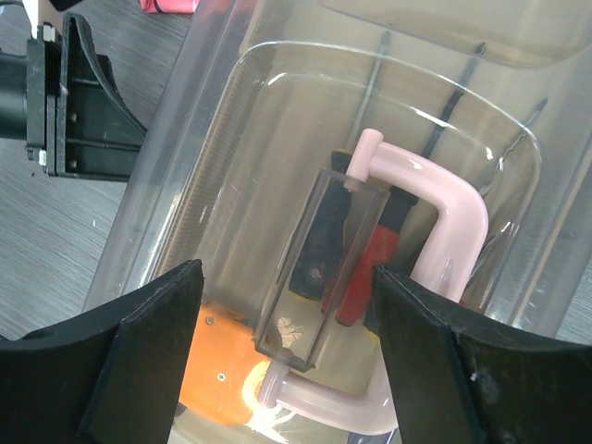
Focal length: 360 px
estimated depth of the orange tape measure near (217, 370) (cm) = 19
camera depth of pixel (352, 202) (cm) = 14
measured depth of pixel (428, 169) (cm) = 14
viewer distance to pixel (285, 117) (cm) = 20
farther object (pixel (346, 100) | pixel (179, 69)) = pixel (346, 100)
